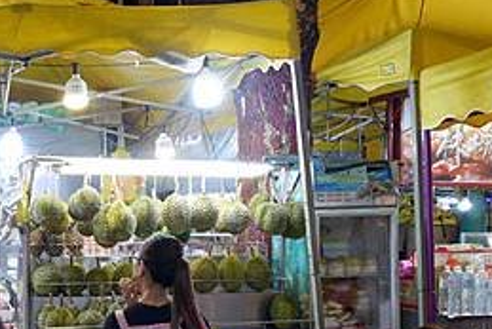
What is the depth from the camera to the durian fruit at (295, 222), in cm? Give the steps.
Edges: (296, 202), (293, 238)
True span across the line of sight: about 25.8 cm
Span in the image = sqrt((296 - 293)^2 + (238 - 202)^2) = 36 px
Focal length: about 850 px
Depth = focal length * true span / span in the image = 850 * 25.8 / 36 = 609.2 cm
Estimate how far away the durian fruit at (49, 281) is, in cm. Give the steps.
Edges: (47, 262), (47, 295)
True span across the line of sight: about 23.4 cm
Span in the image = 295 - 262 = 33 px
Depth = focal length * true span / span in the image = 850 * 23.4 / 33 = 602.7 cm
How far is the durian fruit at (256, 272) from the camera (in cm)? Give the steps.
Edges: (258, 254), (258, 291)
True span across the line of sight: about 27.9 cm
Span in the image = 291 - 254 = 37 px
Depth = focal length * true span / span in the image = 850 * 27.9 / 37 = 640.9 cm
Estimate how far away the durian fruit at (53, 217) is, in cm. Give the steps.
Edges: (30, 215), (70, 215)
True span across the line of sight: about 27.2 cm
Span in the image = 70 - 30 = 40 px
Depth = focal length * true span / span in the image = 850 * 27.2 / 40 = 578.0 cm
